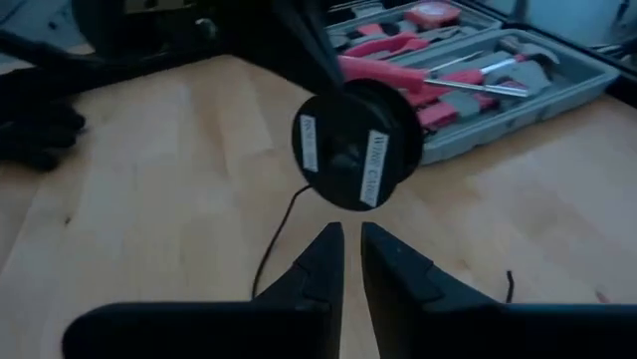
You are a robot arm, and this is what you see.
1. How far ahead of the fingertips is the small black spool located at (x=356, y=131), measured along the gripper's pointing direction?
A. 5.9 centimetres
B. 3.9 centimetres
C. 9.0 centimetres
A. 5.9 centimetres
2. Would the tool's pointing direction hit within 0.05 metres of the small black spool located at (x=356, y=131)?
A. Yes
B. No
A. Yes
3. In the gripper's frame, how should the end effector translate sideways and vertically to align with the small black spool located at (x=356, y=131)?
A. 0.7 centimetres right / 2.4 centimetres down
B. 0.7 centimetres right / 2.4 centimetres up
B. 0.7 centimetres right / 2.4 centimetres up
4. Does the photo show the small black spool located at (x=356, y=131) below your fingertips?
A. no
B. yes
A. no
